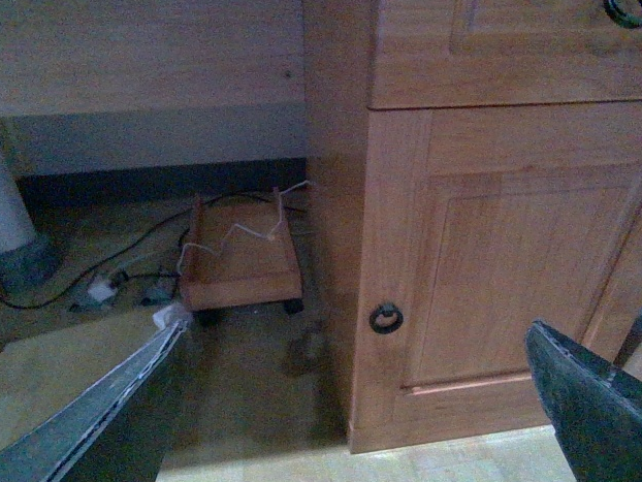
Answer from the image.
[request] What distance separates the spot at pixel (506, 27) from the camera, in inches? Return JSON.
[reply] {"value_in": 13.5}
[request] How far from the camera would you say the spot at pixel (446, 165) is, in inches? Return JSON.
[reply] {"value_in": 15.5}
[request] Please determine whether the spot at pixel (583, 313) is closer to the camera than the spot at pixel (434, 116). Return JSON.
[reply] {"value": false}
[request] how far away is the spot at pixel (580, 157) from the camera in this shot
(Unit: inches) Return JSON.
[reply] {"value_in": 16.2}
